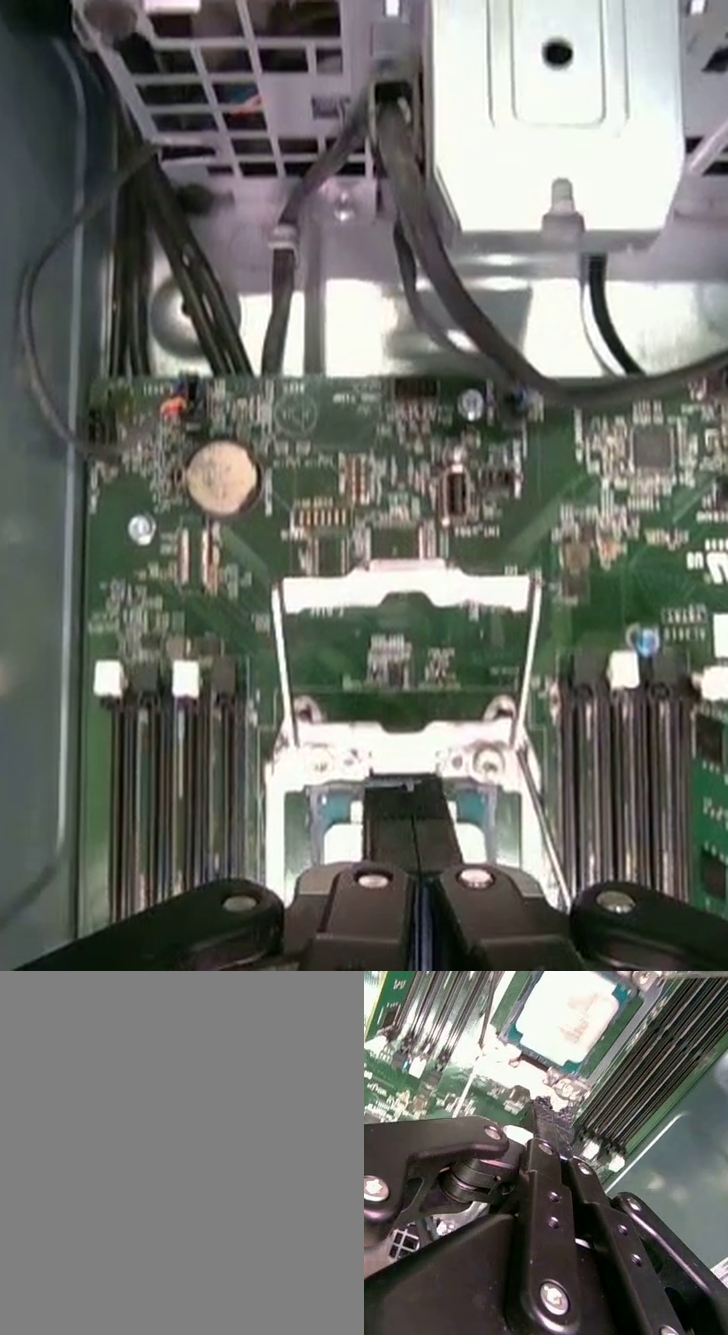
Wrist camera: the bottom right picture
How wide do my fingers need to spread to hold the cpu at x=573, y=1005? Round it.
4 centimeters
